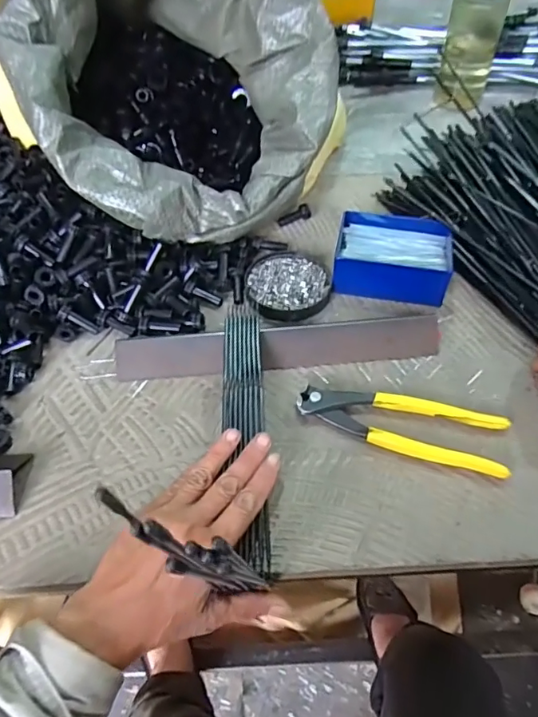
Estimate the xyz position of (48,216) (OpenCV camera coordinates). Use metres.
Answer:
(-0.211, -0.135, 0.483)

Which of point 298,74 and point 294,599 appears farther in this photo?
point 294,599

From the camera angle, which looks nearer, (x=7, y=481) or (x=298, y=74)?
(x=7, y=481)

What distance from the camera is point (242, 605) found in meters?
0.34

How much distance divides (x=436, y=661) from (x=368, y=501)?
9.61 inches

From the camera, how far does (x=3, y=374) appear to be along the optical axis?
1.433 feet

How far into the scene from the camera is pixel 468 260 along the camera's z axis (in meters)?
0.51

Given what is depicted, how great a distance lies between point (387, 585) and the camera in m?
0.95

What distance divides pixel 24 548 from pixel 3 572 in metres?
0.02

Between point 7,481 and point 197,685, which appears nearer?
point 7,481

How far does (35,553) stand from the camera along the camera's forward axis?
1.177ft

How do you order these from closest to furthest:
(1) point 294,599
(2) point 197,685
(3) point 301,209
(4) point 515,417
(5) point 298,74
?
(4) point 515,417 → (5) point 298,74 → (3) point 301,209 → (2) point 197,685 → (1) point 294,599

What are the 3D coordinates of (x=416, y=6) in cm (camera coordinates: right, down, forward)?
(27.6, -65.9, 93.1)

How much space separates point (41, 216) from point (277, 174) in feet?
0.75

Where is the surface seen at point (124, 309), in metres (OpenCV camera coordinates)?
(-0.135, -0.046, 0.474)

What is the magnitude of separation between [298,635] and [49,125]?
901 millimetres

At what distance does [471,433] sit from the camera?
0.40 meters

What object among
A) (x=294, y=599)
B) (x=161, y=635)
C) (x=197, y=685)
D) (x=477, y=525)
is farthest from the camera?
(x=294, y=599)

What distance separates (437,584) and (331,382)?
80.1cm

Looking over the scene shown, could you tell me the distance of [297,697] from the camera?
3.175 ft

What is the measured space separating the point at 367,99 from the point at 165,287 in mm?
498

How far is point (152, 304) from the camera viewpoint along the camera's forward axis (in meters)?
0.48

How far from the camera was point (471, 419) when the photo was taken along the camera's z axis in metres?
0.40
